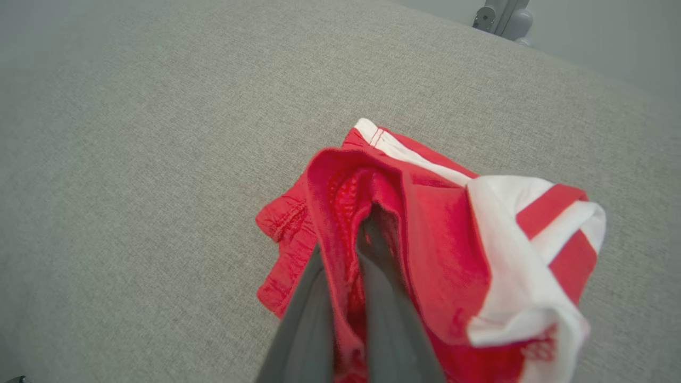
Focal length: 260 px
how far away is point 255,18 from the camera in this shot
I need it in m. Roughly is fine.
0.28 m.
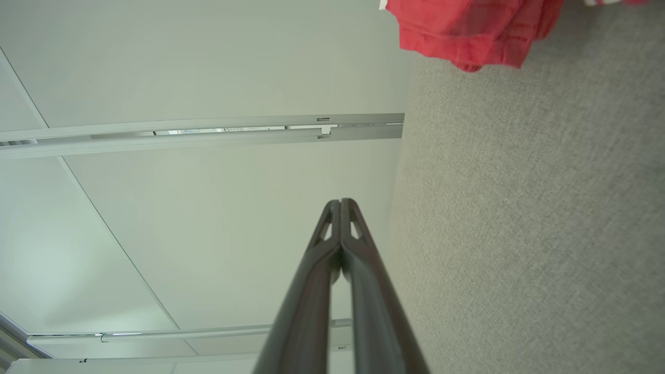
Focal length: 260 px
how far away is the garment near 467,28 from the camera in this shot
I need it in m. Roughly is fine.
0.10 m.
